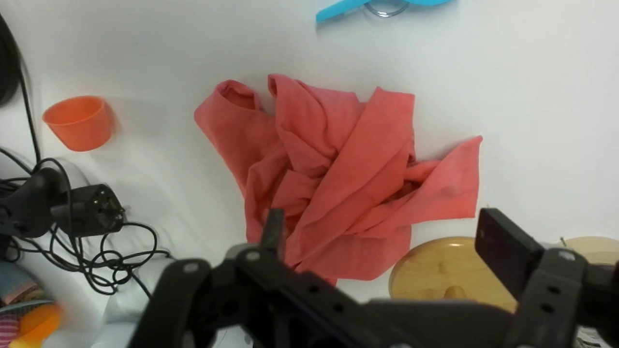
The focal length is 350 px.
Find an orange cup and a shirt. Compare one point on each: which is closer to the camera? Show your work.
Orange cup: pixel (80, 123), depth ≈ 36.4 cm
Shirt: pixel (358, 155), depth ≈ 32.7 cm
Depths: 32.7 < 36.4
Answer: shirt
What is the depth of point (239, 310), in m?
0.12
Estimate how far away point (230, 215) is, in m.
0.47
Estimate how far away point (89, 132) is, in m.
0.38
